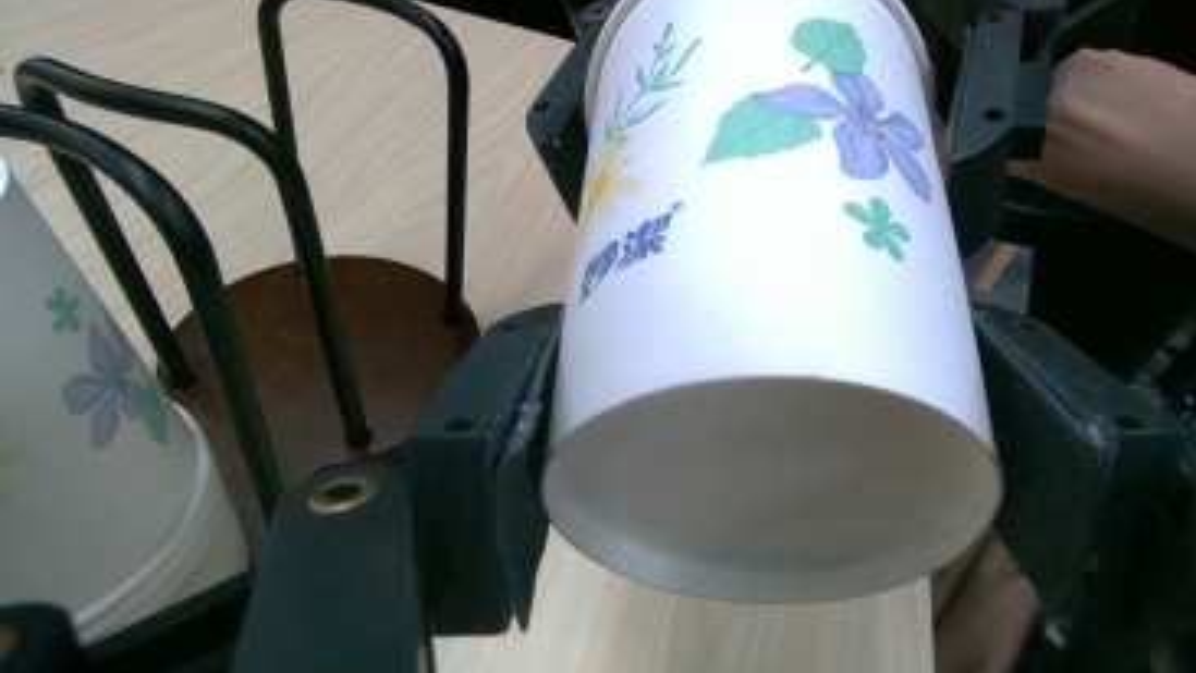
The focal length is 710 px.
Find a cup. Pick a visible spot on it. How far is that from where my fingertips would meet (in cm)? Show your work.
Where the fingertips would meet: pixel (754, 358), depth ≈ 11.4 cm
Cup: pixel (769, 295), depth ≈ 6.5 cm
Forward = object depth − fingertip depth = 6.5 − 11.4 = -4.9 cm
Right of the fingertips ≈ -0.3 cm
Down from the fingertips ≈ -0.9 cm
Distance = √(forward² + right² + down²) = √((-4.9)² + (-0.3)² + (-0.9)²) = 5.0 cm
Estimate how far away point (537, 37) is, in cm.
52.6
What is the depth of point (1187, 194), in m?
0.29
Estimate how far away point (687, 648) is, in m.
0.21
